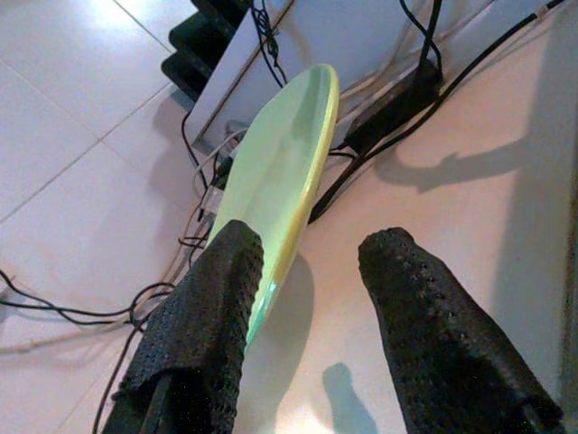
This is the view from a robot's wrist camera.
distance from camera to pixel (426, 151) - 342mm
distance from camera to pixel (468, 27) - 374mm
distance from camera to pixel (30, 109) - 680mm
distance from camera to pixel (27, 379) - 566mm
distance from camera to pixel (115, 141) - 741mm
